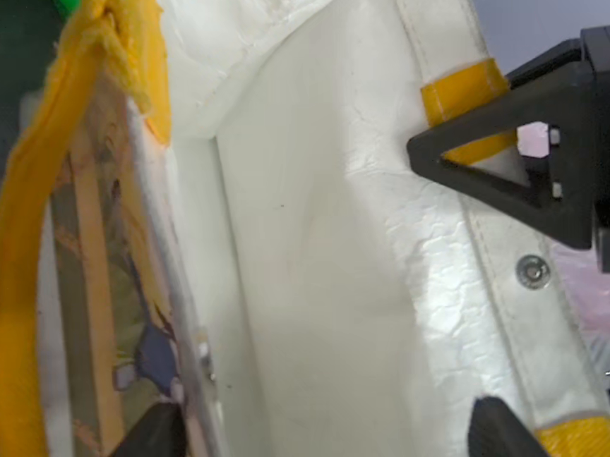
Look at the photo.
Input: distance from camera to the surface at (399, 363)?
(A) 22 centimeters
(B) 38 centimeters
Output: (A)
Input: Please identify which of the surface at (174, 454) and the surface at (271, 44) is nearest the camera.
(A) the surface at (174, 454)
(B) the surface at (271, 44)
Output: (A)
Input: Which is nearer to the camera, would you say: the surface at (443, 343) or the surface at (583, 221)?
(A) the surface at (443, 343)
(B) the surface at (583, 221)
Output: (B)
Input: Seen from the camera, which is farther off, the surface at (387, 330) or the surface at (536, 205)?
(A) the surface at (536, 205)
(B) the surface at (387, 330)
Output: (B)
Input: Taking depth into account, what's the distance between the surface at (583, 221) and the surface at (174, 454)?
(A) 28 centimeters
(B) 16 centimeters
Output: (B)
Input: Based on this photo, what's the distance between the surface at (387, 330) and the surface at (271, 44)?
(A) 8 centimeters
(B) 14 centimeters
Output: (B)
